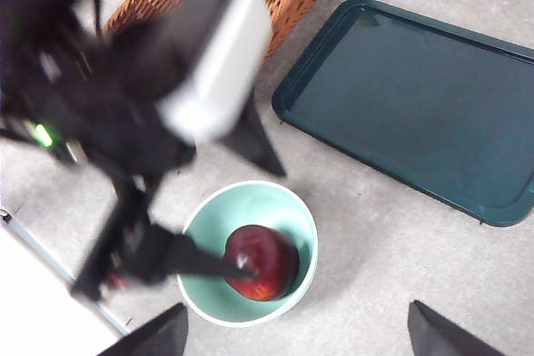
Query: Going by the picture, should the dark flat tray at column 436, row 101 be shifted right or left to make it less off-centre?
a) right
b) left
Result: b) left
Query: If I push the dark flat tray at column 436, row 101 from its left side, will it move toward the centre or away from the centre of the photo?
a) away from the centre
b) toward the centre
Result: a) away from the centre
